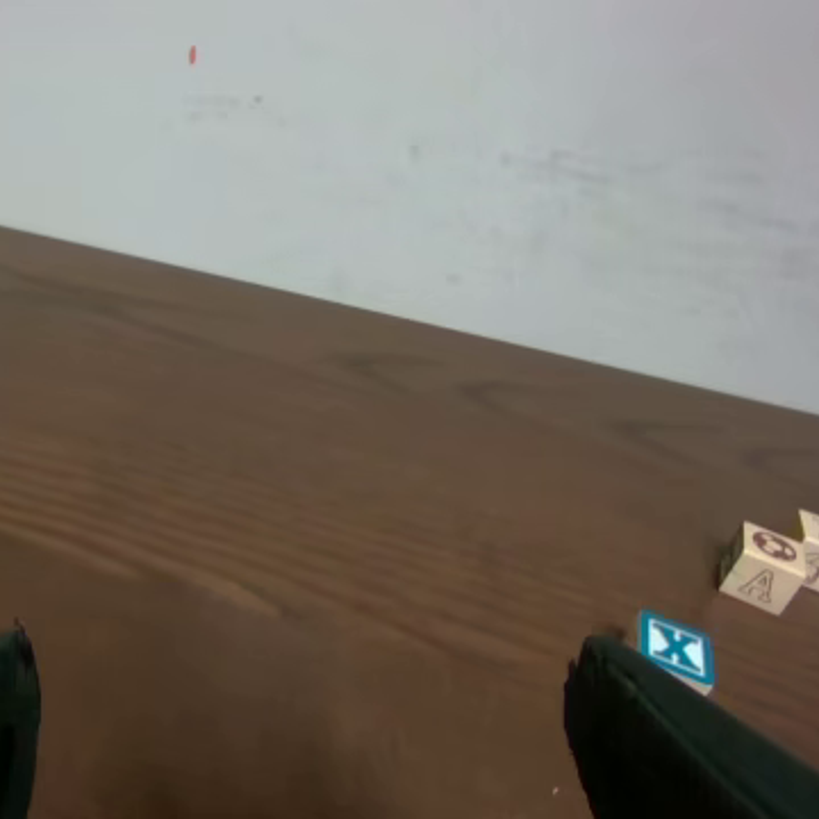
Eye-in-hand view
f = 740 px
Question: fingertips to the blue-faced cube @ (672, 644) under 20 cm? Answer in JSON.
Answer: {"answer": false}

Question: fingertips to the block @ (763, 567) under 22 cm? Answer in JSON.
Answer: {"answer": false}

